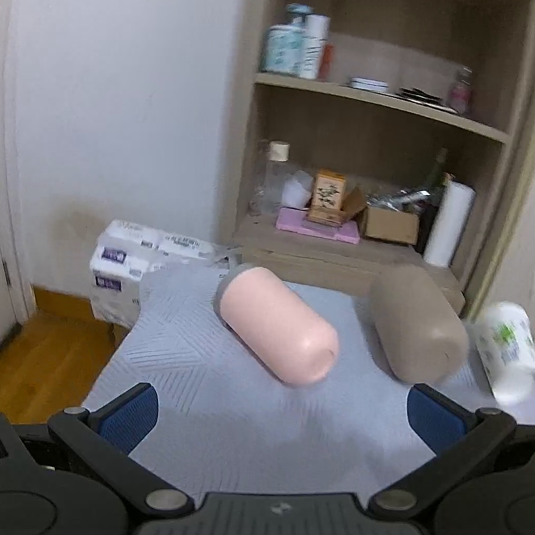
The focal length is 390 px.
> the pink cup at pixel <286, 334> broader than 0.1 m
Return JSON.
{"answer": false}
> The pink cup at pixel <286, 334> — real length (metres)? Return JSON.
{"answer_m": 0.123}
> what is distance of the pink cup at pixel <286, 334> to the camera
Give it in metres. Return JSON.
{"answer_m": 0.302}
